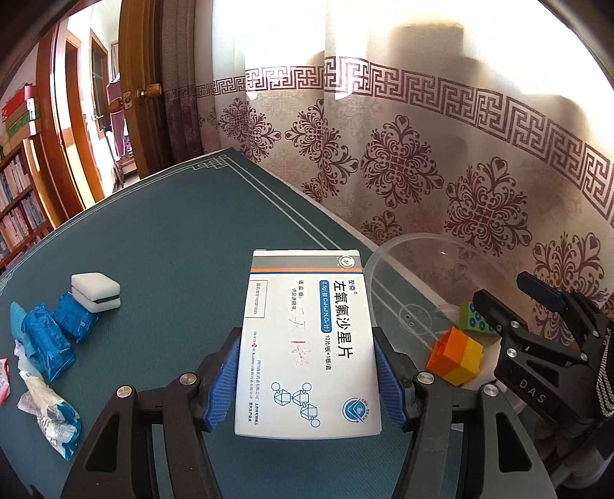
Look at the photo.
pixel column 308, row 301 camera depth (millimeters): 115
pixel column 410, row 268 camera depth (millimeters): 257
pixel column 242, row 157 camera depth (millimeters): 461
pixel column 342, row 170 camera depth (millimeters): 281
